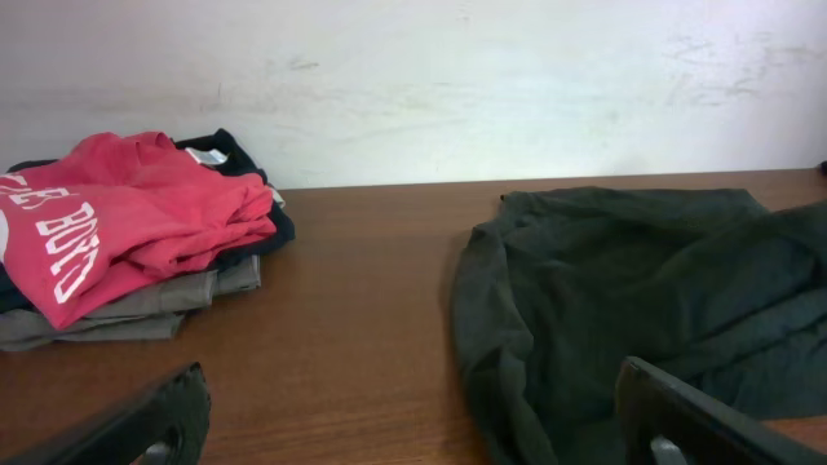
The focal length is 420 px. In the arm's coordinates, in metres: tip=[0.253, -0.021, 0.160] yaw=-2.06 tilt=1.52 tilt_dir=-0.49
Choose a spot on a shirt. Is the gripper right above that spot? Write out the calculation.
Shirt: at (648, 284)
Where the gripper would land: below the picture
Error right in the picture ~ 0.234 m
Error up in the picture ~ 0.273 m
Picture right, in the arm's axes = (cos(yaw), sin(yaw)) = (cos(-2.06), sin(-2.06)) = (-0.470, -0.883)
Picture up, in the arm's axes = (-sin(yaw), cos(yaw)) = (0.883, -0.470)
Move = error right * picture right + error up * picture up = 0.234 * (-0.470, -0.883) + 0.273 * (0.883, -0.470) = (0.131, -0.335) m
Goal = tip + move = (0.253, -0.021) + (0.131, -0.335) = (0.384, -0.356) m
Distance to move = sqrt(0.131**2 + (-0.335)**2) = 0.360 m
Lined up (within 0.02 m)? 0.360 >= 0.02, so no
